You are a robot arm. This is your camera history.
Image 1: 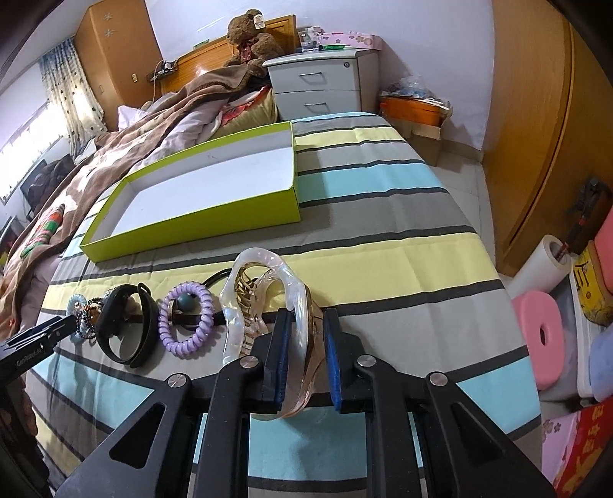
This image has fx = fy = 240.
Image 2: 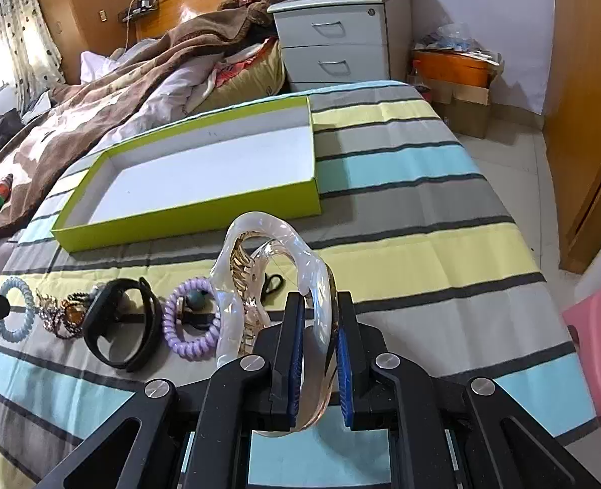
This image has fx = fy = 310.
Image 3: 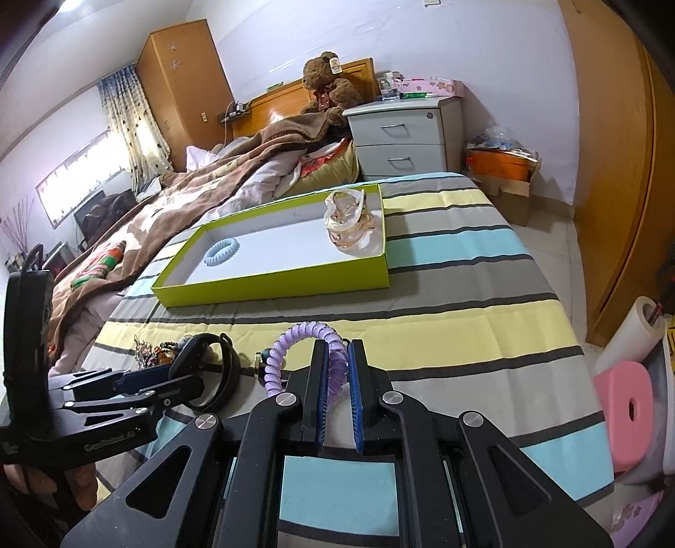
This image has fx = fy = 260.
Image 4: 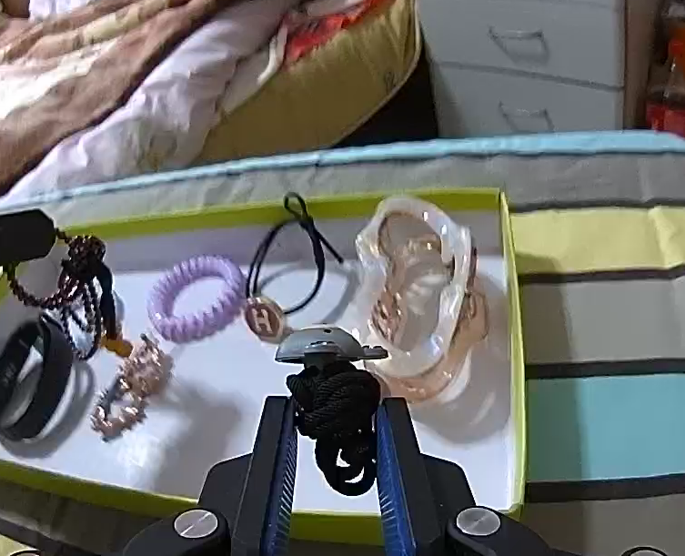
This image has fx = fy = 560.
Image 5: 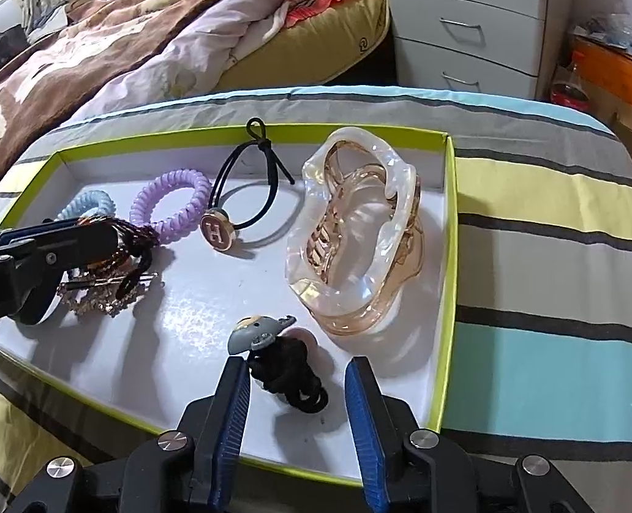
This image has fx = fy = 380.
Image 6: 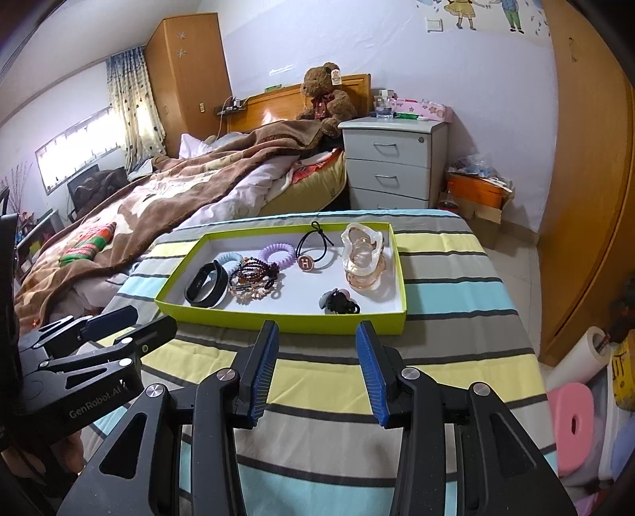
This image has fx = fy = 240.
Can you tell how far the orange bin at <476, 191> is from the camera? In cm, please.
91.3 cm

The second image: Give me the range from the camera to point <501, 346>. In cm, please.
13.7 cm

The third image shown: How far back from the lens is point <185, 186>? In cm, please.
136.5 cm

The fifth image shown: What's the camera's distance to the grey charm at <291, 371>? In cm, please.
12.6 cm

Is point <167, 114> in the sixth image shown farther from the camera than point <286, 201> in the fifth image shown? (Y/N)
Y

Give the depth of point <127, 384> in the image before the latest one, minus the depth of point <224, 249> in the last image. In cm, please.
-21.7 cm

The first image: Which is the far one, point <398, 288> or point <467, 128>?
point <467, 128>

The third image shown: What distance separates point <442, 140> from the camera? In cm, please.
77.4 cm

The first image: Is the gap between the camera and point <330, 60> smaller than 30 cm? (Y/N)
N

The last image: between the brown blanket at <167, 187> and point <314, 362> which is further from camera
the brown blanket at <167, 187>

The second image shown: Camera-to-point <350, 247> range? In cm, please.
20.5 cm

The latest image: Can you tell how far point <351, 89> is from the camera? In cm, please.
110.9 cm

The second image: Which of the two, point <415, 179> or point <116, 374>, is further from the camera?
point <415, 179>

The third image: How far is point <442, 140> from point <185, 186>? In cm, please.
146.3 cm

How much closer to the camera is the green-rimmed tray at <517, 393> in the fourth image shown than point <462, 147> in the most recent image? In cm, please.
83.9 cm

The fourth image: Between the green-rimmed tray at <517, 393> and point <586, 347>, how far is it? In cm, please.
5.8 cm

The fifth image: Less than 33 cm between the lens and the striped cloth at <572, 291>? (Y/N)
Y

